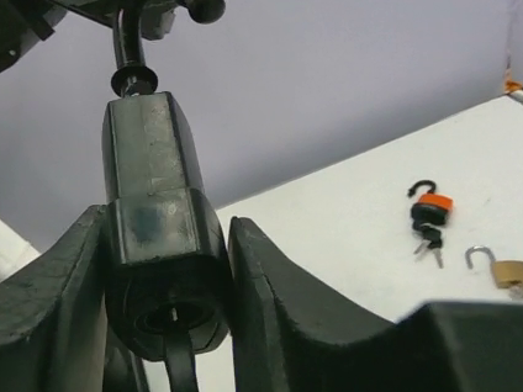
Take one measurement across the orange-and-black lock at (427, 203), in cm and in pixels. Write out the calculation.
Real size ~ 5.5 cm
Endpoints: (412, 206), (452, 200)
Size in pixels = sqrt((452 - 412)**2 + (206 - 200)**2) = 40 px
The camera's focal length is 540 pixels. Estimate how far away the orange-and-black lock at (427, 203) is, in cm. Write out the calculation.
Depth = focal length * real size / size in pixels = 540 * 5.5 / 40 = 74.2 cm
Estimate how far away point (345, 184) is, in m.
0.83
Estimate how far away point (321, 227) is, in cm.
77.2
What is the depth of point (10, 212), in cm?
82.0
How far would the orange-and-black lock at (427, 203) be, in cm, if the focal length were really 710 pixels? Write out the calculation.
Depth = focal length * real size / size in pixels = 710 * 5.5 / 40 = 97.6 cm
